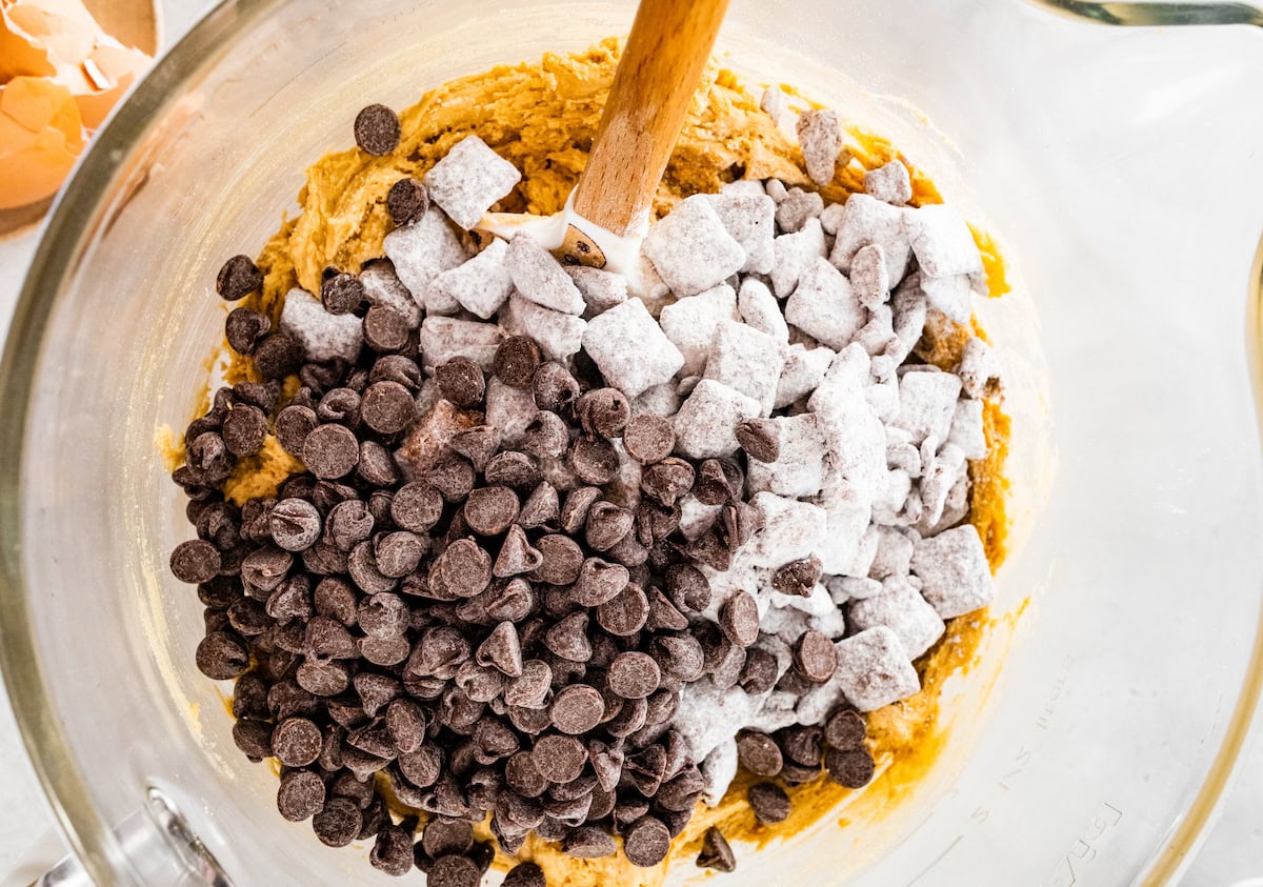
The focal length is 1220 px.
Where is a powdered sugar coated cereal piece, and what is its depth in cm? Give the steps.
Location: (693, 247)
Edges: (670, 212), (715, 284)
Apparent size = √((715 - 670)² + (284 - 212)²) = 85 px
Actual size ≈ 2.1 cm
Depth = focal length × actual size / apparent size = 1220 × 2.1 / 85 = 30.1 cm
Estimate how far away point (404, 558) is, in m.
0.279
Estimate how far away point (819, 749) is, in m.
0.317
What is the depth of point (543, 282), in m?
0.288
